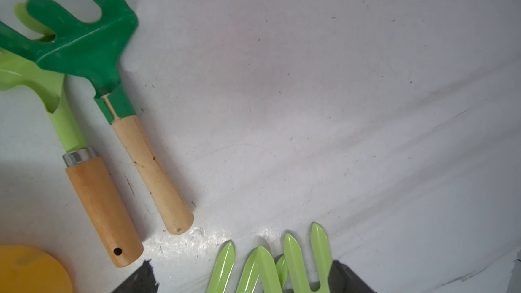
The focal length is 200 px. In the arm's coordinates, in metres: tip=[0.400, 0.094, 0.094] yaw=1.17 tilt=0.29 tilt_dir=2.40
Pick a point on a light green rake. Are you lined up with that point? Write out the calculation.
Light green rake: at (29, 72)
Going straight down, the gripper lands at: (237, 206)
Gap right in the picture ≈ -0.136 m
Gap up in the picture ≈ 0.095 m
Picture right, in the arm's axes = (cos(yaw), sin(yaw)) = (cos(1.17), sin(1.17)) = (0.390, 0.921)
Picture up, in the arm's axes = (-sin(yaw), cos(yaw)) = (-0.921, 0.390)
Move = gap right · picture right + gap up · picture up = -0.136 · (0.390, 0.921) + 0.095 · (-0.921, 0.390) = (-0.141, -0.088) m
New position = tip + move = (0.400, 0.094) + (-0.141, -0.088) = (0.259, 0.006) m
Length of the move = √((-0.141)² + (-0.088)²) = 0.166 m
Lined up (within 0.02 m)? 0.166 ≥ 0.02, so no
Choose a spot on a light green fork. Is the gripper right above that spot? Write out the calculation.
Light green fork: at (297, 286)
Going straight down, the gripper lands at: (237, 206)
Gap right in the picture ≈ 0.056 m
Gap up in the picture ≈ -0.075 m
Picture right, in the arm's axes = (cos(yaw), sin(yaw)) = (cos(1.17), sin(1.17)) = (0.390, 0.921)
Picture up, in the arm's axes = (-sin(yaw), cos(yaw)) = (-0.921, 0.390)
Move = gap right · picture right + gap up · picture up = 0.056 · (0.390, 0.921) + (-0.075) · (-0.921, 0.390) = (0.091, 0.022) m
New position = tip + move = (0.400, 0.094) + (0.091, 0.022) = (0.491, 0.116) m
Length of the move = √(0.091² + 0.022²) = 0.094 m
Lined up (within 0.02 m)? 0.094 ≥ 0.02, so no
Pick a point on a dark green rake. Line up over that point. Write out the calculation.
Dark green rake: at (84, 45)
Going straight down, the gripper lands at: (237, 206)
Gap right in the picture ≈ -0.098 m
Gap up in the picture ≈ 0.111 m
Picture right, in the arm's axes = (cos(yaw), sin(yaw)) = (cos(1.17), sin(1.17)) = (0.390, 0.921)
Picture up, in the arm's axes = (-sin(yaw), cos(yaw)) = (-0.921, 0.390)
Move = gap right · picture right + gap up · picture up = -0.098 · (0.390, 0.921) + 0.111 · (-0.921, 0.390) = (-0.140, -0.047) m
New position = tip + move = (0.400, 0.094) + (-0.140, -0.047) = (0.260, 0.047) m
Length of the move = √((-0.140)² + (-0.047)²) = 0.148 m
Lined up to begin with (within 0.02 m)? 0.148 ≥ 0.02, so no
